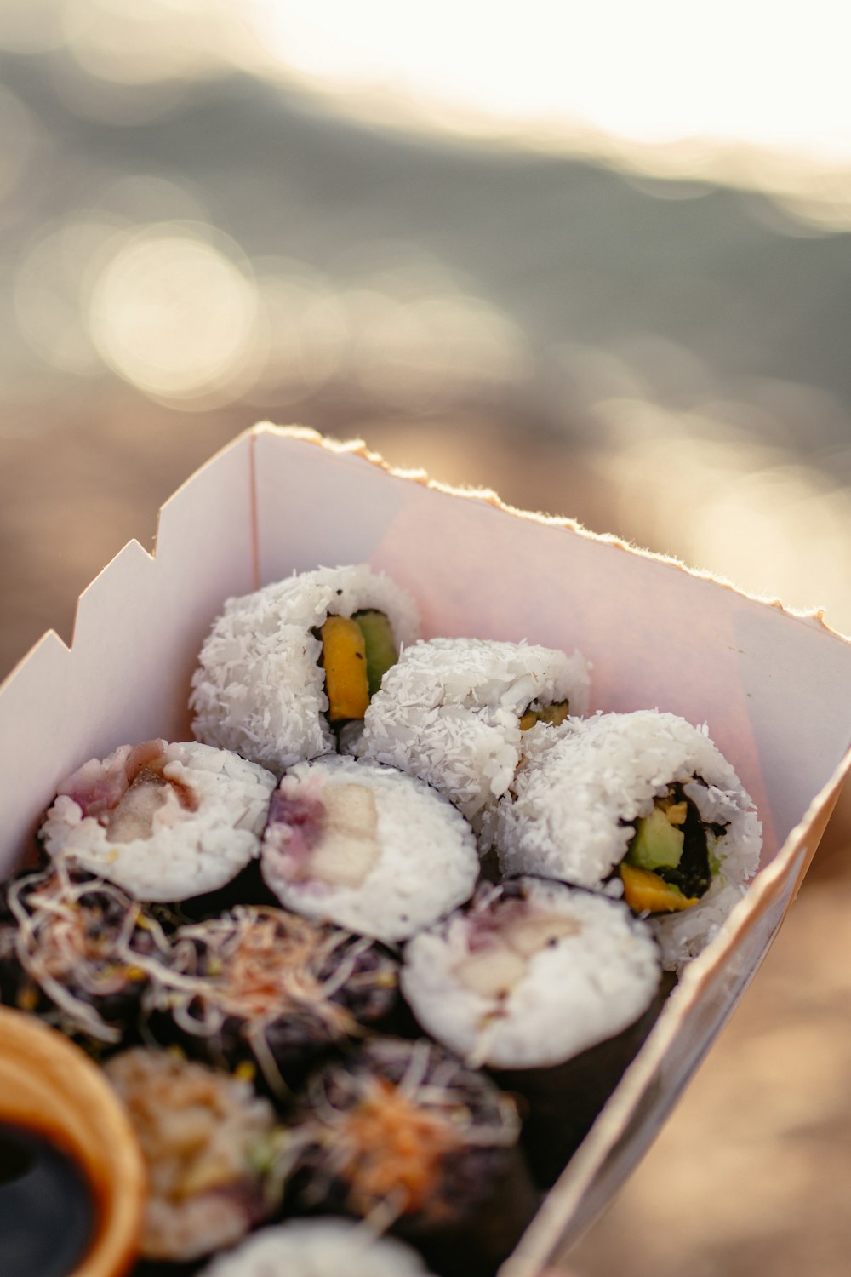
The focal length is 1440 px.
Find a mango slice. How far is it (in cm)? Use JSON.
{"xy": [345, 668], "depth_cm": 25.4}
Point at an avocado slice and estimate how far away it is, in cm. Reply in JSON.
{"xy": [377, 645], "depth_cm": 26.4}
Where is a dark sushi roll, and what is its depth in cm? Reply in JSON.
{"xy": [539, 1000], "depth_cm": 19.6}
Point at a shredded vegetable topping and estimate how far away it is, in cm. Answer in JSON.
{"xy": [271, 980], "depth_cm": 19.6}
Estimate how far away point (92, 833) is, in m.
0.22
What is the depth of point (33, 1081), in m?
0.18
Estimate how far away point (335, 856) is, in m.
0.22
